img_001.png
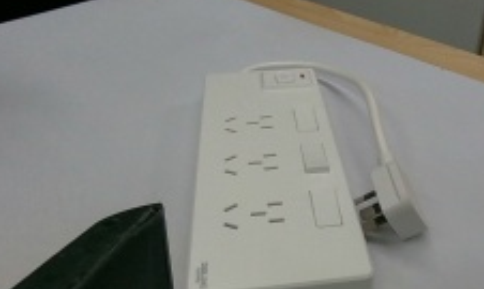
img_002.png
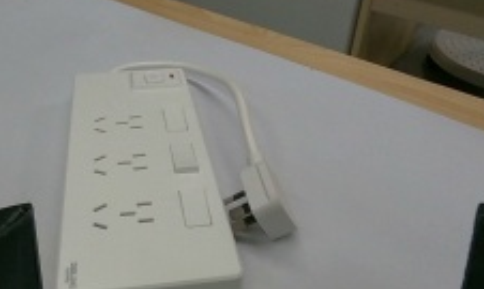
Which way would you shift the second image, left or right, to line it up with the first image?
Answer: right
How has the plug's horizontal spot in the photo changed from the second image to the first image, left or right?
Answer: right
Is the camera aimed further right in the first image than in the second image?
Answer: no
